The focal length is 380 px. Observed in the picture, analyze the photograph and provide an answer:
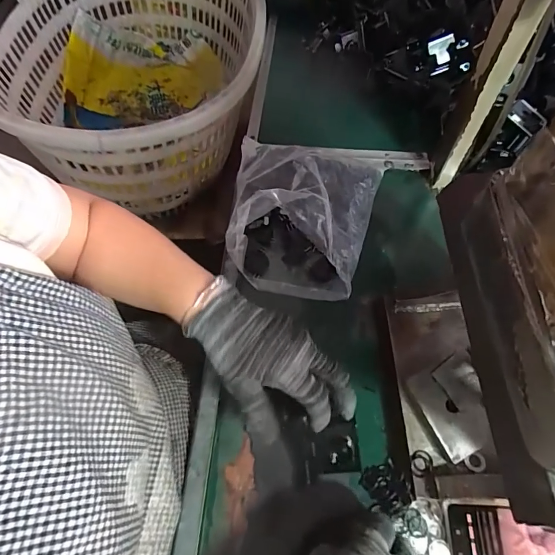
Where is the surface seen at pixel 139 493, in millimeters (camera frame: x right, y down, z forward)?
(-93, 146, 276)

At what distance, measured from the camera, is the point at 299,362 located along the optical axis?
0.314 m

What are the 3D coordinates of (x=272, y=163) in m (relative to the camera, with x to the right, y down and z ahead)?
(-0.005, -0.148, 0.478)

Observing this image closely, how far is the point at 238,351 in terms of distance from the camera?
31.7 centimetres

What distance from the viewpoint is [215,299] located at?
33.8 centimetres

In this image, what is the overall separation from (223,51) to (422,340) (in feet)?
3.065

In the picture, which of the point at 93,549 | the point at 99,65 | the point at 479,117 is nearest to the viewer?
the point at 93,549

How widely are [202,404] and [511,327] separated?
30.8 cm

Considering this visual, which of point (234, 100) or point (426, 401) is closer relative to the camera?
point (426, 401)

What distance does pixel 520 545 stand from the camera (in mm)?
314

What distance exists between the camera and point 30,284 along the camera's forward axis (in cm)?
24.2

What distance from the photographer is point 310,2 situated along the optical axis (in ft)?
2.170

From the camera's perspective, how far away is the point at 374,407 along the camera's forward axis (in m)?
0.390

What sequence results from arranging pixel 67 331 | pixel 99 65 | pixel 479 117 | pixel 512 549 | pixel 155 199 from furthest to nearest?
pixel 99 65
pixel 155 199
pixel 479 117
pixel 512 549
pixel 67 331

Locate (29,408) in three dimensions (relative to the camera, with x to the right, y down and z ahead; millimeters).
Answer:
(-130, 68, 215)

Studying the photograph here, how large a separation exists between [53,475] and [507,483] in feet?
0.747

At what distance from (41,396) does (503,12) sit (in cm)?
48.4

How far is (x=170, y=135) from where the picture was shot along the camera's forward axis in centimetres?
54.6

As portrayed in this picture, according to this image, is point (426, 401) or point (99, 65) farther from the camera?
point (99, 65)

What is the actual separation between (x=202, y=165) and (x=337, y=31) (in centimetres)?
33.5

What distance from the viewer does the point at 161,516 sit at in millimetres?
310

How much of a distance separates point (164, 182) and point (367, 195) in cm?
39.3

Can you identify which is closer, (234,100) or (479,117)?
(479,117)
